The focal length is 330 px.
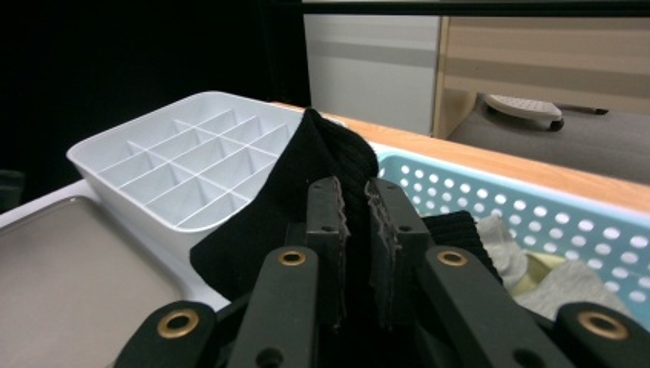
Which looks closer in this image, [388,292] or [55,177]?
[388,292]

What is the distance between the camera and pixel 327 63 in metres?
1.712

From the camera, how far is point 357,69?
1633 millimetres

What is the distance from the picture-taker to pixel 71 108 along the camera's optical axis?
100.3 centimetres

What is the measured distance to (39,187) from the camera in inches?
38.27

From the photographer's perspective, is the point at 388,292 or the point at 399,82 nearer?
the point at 388,292

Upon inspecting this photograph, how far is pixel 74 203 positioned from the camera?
465 millimetres

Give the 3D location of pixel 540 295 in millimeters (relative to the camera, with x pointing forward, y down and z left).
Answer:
(237, 80, -155)

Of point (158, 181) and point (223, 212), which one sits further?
point (158, 181)

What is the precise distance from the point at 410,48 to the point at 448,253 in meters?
1.525

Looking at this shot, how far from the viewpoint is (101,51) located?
1028mm

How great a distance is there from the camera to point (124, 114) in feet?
3.715

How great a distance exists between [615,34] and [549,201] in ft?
3.966

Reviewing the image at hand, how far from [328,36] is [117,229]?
1.468 metres

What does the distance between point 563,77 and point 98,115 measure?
160.6cm

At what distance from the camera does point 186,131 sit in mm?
495

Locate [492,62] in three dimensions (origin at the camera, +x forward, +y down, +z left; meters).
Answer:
(1.300, -0.478, -0.663)

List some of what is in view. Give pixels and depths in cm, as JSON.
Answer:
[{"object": "sock", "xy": [307, 167], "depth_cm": 12.2}]
